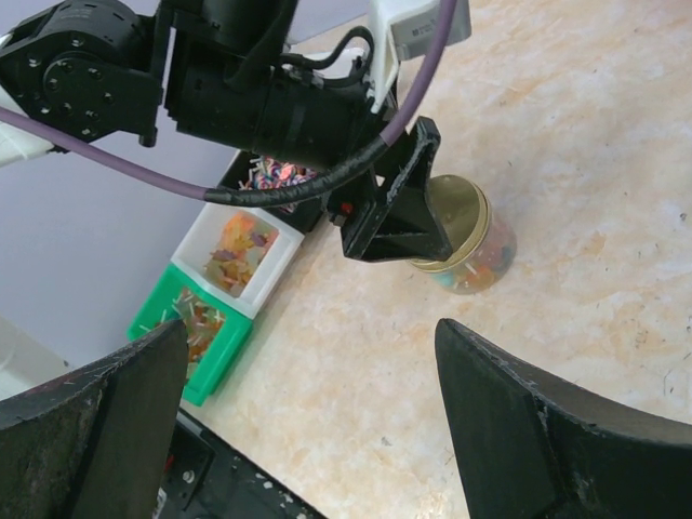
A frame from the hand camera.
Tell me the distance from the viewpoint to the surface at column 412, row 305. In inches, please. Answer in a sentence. From where the picture was taken, the surface at column 412, row 305 is about 17.7 inches away.
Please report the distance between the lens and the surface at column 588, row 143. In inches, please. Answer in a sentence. The z-distance from the camera to the surface at column 588, row 143 is 16.2 inches.
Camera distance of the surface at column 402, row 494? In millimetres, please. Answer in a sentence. The depth of the surface at column 402, row 494 is 368 millimetres.
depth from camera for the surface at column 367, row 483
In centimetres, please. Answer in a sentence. The distance between the lens and the surface at column 367, row 483 is 39.1 centimetres.
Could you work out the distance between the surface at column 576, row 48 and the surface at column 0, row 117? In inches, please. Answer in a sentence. The distance separating the surface at column 576, row 48 and the surface at column 0, row 117 is roughly 19.3 inches.
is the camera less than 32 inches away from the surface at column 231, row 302 Yes
